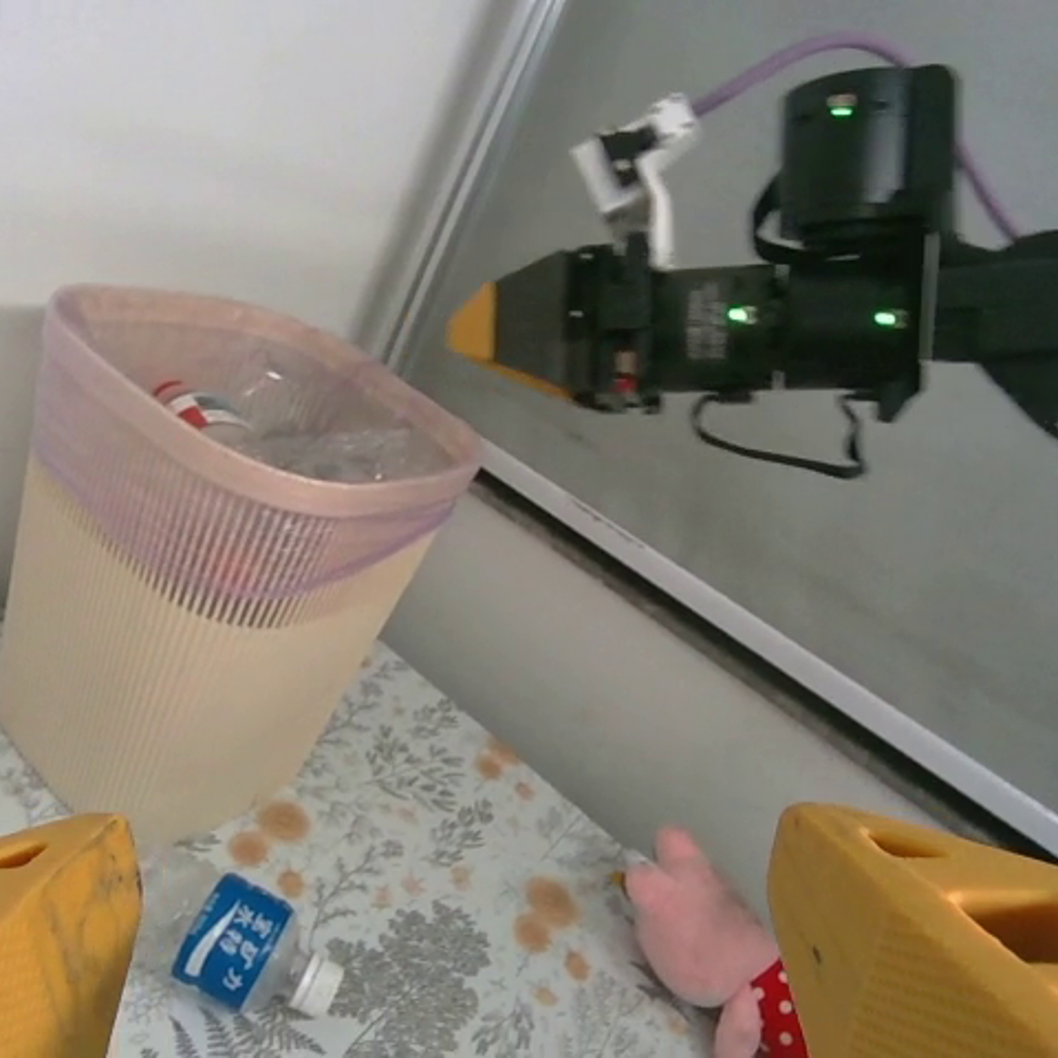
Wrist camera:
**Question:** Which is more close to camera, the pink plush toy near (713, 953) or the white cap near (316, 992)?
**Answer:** The white cap

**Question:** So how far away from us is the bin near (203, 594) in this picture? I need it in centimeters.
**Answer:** Roughly 45.8 centimeters

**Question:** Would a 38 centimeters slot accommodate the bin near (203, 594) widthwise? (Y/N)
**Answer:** Y

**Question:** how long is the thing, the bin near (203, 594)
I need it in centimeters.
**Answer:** Roughly 36.4 centimeters

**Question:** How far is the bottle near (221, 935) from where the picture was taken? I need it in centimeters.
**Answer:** Roughly 47.3 centimeters

